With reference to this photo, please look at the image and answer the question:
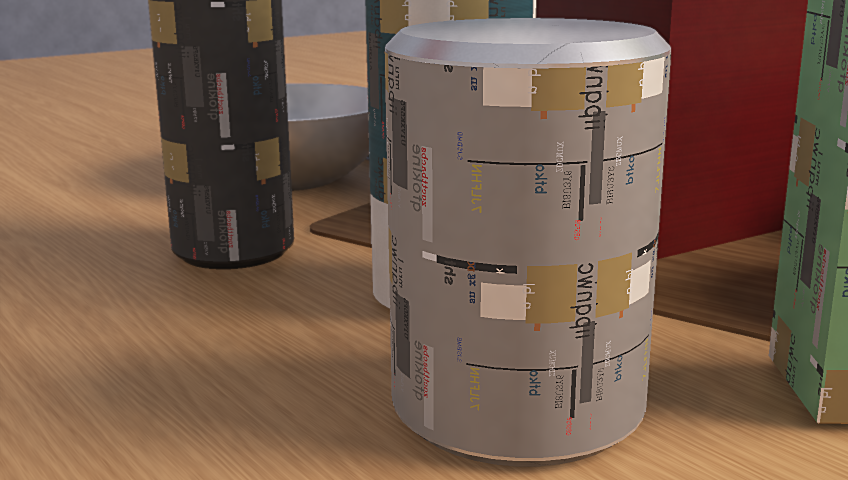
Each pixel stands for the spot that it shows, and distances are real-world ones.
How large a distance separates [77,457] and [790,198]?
0.219 metres

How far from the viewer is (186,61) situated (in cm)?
37.4

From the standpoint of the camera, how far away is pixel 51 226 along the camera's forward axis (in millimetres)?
465

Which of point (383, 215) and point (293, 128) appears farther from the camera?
point (293, 128)

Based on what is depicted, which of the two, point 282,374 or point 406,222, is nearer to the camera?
point 406,222

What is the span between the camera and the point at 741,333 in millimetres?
335

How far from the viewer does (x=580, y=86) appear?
22.0 centimetres

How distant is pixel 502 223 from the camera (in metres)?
0.230

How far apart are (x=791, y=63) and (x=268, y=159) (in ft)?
0.747

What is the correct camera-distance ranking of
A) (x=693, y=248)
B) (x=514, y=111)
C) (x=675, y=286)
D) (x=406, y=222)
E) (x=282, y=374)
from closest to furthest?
(x=514, y=111) < (x=406, y=222) < (x=282, y=374) < (x=675, y=286) < (x=693, y=248)

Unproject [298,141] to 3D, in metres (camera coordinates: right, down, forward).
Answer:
(-0.063, -0.050, 0.485)

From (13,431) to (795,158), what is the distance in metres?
0.241

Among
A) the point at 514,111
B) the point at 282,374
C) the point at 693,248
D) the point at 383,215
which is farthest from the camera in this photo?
the point at 693,248

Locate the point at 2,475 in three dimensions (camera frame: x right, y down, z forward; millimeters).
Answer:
(-110, 62, 252)

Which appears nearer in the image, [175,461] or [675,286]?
[175,461]

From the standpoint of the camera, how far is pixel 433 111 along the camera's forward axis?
231mm

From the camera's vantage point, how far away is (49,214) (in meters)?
0.484

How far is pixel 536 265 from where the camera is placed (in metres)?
0.233

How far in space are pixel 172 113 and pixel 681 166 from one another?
208 mm

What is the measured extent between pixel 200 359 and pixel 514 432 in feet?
0.399

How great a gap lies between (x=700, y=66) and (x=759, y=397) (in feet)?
0.504

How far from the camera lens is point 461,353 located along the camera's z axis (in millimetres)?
245

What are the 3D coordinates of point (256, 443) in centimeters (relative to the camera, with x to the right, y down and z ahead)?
(-4.6, 5.6, 26.7)
